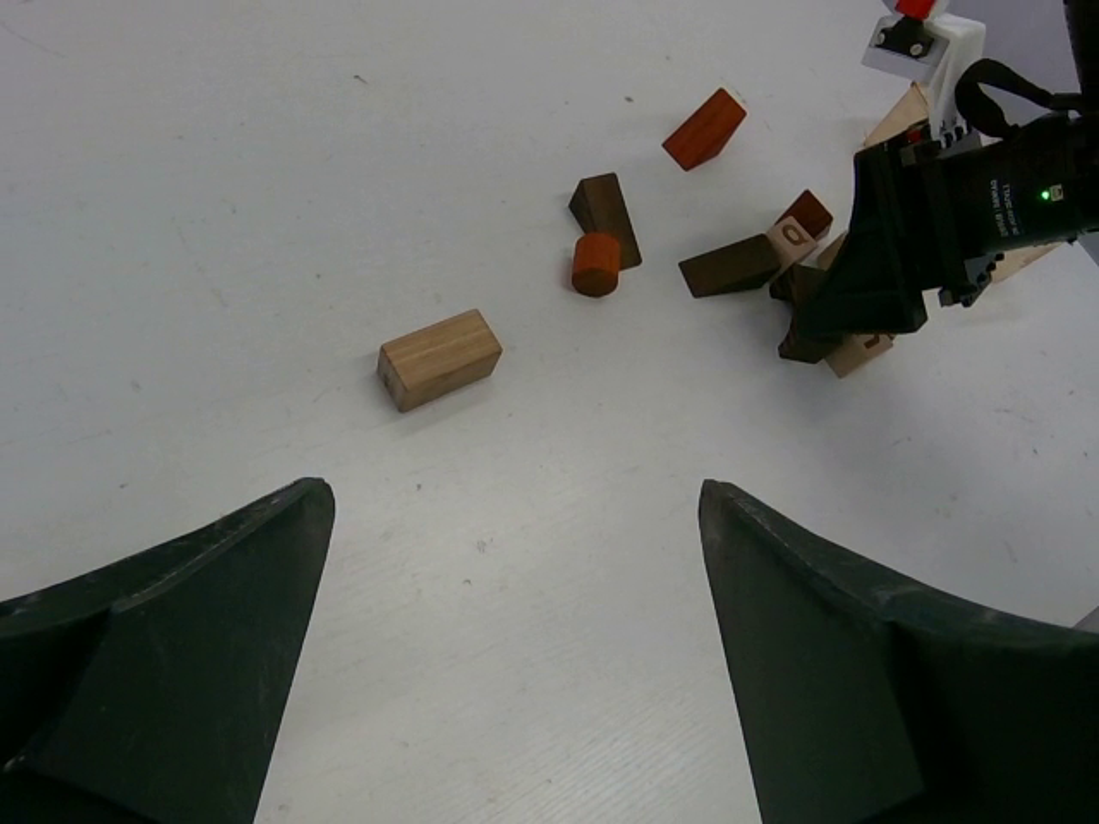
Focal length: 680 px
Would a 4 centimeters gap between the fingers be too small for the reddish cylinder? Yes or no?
No.

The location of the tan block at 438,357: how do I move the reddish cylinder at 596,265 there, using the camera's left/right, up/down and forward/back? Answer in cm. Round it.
9 centimeters left, 6 centimeters down, 6 centimeters back.

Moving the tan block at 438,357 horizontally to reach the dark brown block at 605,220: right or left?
Right.

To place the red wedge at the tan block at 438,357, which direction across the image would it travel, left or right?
Left.

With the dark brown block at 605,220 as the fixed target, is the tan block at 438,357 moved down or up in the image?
Up.

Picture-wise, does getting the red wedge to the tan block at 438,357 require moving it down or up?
Down.

